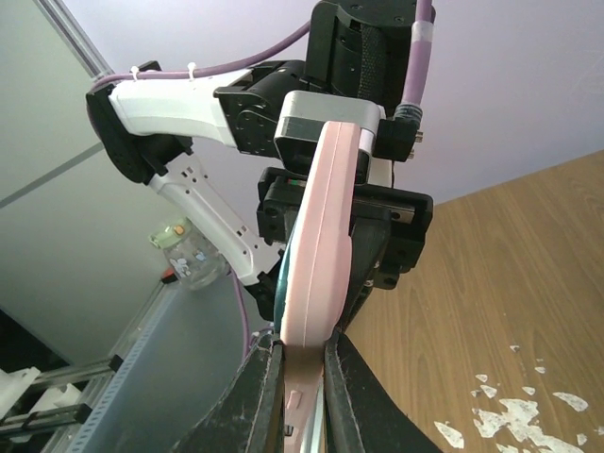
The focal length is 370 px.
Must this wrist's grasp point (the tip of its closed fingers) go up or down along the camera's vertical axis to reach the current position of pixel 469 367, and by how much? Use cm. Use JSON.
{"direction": "down", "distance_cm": 13.0}

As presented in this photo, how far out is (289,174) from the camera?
8.44 inches

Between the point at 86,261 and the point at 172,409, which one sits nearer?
the point at 172,409

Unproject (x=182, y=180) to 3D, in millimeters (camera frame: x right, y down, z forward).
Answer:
(-154, -60, 470)

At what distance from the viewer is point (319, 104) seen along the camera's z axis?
155 millimetres

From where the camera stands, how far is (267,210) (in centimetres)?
21.7

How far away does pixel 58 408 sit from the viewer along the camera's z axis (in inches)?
29.13

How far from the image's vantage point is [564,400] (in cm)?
35.6

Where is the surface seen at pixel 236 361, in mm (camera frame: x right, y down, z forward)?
(-115, 230, 631)

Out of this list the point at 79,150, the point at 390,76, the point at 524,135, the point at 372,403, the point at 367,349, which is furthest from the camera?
the point at 79,150

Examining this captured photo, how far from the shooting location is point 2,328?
4.360 ft

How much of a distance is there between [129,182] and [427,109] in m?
0.712

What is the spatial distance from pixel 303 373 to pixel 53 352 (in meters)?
1.690

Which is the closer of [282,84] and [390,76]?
[390,76]

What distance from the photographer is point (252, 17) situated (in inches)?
25.24

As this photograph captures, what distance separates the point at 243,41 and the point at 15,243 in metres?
0.955

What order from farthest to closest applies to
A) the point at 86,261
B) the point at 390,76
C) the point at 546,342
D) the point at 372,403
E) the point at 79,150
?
1. the point at 86,261
2. the point at 79,150
3. the point at 546,342
4. the point at 390,76
5. the point at 372,403

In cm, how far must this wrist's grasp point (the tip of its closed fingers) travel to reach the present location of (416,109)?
12.3

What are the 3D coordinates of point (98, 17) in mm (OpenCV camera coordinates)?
(-382, -393, 681)

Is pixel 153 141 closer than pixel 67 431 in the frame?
Yes

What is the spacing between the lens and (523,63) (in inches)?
24.24

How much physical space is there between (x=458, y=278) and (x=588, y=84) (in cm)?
41.2

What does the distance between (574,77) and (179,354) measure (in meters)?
0.870

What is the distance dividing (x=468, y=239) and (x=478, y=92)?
26.6cm

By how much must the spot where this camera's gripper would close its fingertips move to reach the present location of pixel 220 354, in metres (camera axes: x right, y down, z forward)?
(-0.152, 0.197, 0.574)

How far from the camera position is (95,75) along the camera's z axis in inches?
28.37

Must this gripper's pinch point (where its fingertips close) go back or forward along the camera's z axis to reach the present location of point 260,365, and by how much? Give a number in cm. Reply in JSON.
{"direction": "back", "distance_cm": 2.2}
